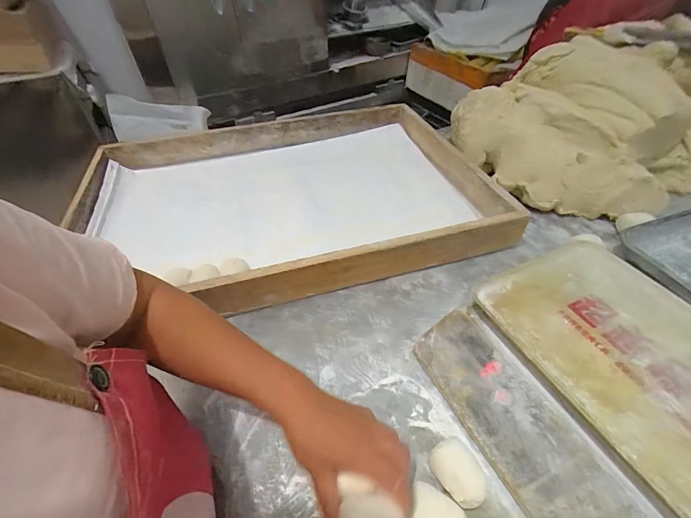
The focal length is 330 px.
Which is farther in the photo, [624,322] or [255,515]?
[624,322]

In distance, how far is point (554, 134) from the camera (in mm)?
667

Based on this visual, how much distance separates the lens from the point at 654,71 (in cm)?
73.2

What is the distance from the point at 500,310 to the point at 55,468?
0.427 m

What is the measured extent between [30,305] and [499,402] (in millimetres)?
440

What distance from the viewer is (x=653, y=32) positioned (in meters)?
0.786

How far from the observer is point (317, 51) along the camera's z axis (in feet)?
5.012

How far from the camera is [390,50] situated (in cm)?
174.3

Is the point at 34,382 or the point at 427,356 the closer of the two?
the point at 34,382

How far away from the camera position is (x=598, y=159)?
65.0 cm

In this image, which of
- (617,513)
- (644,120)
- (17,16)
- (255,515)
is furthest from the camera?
(17,16)

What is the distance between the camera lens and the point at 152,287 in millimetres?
346

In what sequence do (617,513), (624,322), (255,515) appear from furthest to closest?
(624,322) → (255,515) → (617,513)

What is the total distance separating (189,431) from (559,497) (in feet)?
1.238

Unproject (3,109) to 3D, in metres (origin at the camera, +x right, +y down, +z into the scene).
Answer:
(-1.072, -0.469, 1.025)

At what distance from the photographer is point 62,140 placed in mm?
1092

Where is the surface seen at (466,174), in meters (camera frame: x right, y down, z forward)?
(0.274, -0.192, 0.741)

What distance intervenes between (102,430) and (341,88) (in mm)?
1906

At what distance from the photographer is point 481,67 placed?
5.003 ft

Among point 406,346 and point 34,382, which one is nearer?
point 34,382

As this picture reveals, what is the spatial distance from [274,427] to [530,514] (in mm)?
293

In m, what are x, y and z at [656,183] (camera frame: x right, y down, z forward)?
(0.597, -0.145, 0.627)

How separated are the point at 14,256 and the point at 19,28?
4.106 ft
